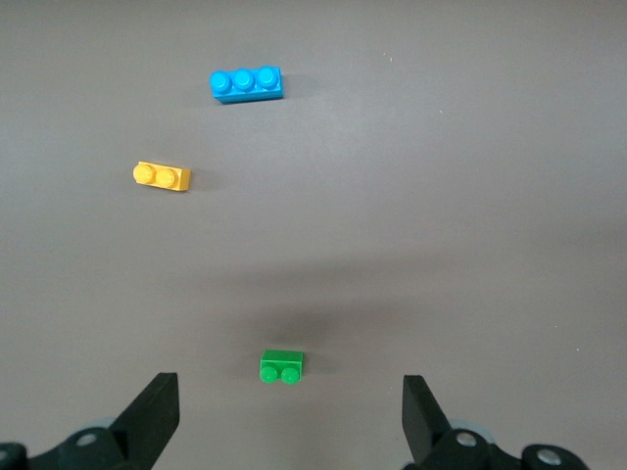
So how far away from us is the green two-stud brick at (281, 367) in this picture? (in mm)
568 millimetres
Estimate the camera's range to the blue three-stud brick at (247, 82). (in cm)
49.7 centimetres
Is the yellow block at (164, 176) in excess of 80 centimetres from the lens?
Nope
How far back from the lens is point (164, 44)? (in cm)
54.5 centimetres
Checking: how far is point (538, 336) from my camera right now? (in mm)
594 millimetres
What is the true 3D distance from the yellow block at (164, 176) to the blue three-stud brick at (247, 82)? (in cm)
17.3 centimetres
